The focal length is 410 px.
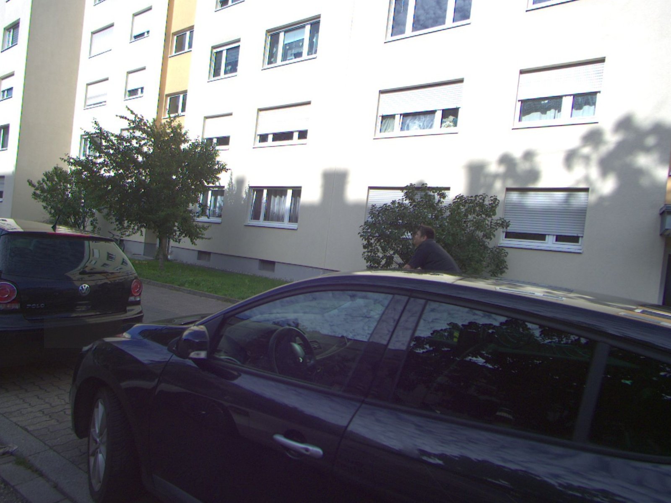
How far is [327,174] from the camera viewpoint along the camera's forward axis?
13.2 metres

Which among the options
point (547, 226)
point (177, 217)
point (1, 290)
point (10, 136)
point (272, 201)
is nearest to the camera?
point (1, 290)

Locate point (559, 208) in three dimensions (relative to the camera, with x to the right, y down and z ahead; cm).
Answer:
(511, -94, 973)

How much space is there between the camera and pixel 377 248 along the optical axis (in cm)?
989

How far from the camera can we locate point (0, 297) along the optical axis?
329 cm

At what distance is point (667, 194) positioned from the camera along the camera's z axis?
340 inches

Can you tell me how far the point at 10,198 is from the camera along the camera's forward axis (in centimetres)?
2127

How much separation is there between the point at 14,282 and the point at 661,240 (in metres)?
10.6

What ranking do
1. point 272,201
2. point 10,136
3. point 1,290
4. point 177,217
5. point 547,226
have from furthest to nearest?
point 10,136 → point 272,201 → point 177,217 → point 547,226 → point 1,290

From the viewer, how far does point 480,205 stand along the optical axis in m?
9.54

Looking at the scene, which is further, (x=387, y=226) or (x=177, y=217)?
(x=177, y=217)

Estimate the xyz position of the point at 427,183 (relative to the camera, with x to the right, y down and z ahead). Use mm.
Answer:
(2483, -1751, 11334)

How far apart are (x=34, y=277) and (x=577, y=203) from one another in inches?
400

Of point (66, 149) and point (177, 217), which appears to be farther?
point (66, 149)

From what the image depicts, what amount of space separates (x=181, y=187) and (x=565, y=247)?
10071 millimetres

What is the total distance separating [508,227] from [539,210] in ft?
4.48

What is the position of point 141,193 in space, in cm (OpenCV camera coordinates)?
(-584, -167, 1227)

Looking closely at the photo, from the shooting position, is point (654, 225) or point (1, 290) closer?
point (1, 290)

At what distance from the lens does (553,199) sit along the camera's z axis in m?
9.82

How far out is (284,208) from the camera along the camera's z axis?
1483 cm

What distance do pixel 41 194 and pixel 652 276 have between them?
2220cm

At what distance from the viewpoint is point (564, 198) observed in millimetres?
9676

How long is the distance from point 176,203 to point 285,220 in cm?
365
